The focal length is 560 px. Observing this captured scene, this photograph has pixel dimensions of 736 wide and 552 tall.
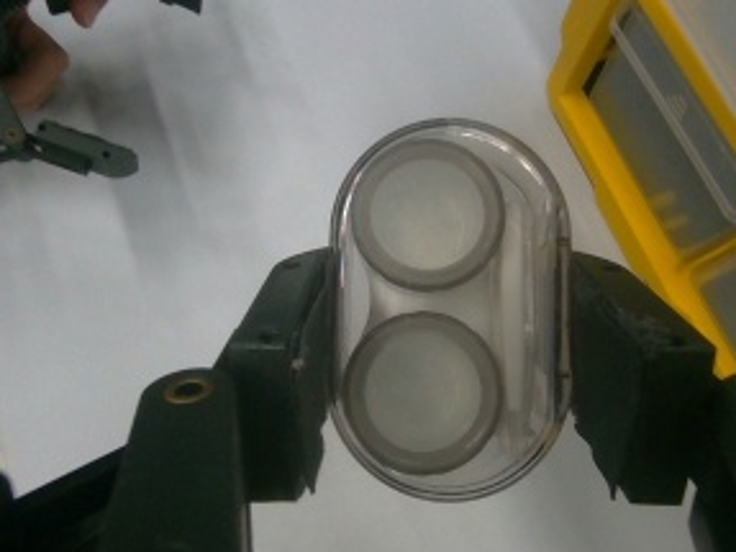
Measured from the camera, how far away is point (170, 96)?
0.36 m

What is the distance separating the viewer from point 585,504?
285 millimetres

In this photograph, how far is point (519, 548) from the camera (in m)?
0.28

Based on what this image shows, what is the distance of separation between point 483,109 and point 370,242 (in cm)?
29.3

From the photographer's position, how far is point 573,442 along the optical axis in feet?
0.96

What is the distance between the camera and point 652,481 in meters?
0.07

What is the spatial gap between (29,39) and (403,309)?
31.0cm

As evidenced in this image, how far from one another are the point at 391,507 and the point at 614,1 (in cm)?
26.8

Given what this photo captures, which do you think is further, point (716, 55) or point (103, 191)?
point (103, 191)

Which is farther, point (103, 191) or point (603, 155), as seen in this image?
point (103, 191)

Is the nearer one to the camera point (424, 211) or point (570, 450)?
point (424, 211)

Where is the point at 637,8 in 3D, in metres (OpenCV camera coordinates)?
(0.119, -0.118, 0.239)

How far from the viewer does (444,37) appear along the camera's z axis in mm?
363

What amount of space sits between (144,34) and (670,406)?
401 mm

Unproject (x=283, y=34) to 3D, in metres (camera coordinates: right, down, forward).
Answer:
(-0.056, -0.160, 0.369)

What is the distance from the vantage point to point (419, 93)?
35.3 cm

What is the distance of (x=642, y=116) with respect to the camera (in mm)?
272

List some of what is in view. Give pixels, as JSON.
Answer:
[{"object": "clear oval case", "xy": [450, 306]}]
